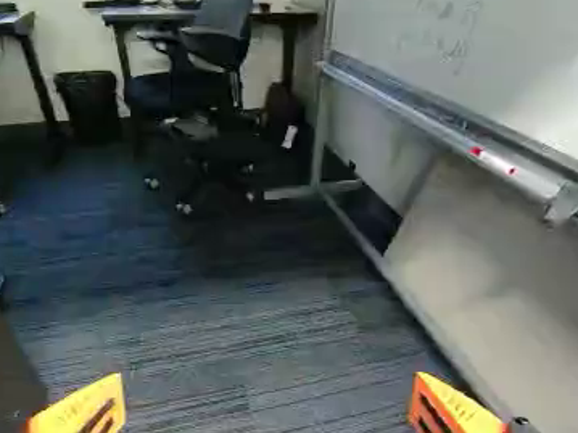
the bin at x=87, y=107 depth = 2.6 m
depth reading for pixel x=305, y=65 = 2.9 m
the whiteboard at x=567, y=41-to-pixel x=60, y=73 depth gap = 1.8 m
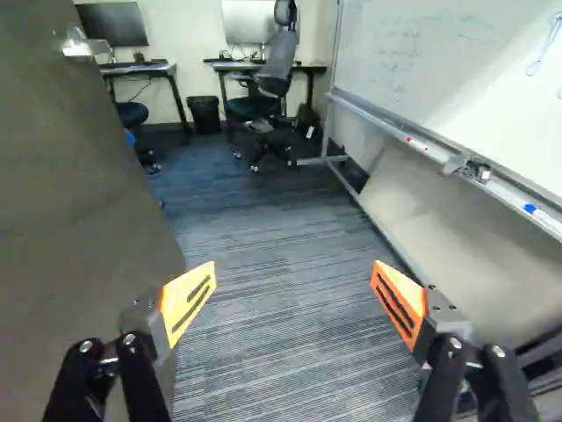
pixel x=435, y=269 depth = 1.1 m
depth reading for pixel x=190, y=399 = 0.8 m
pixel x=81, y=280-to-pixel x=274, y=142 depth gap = 2.1 m
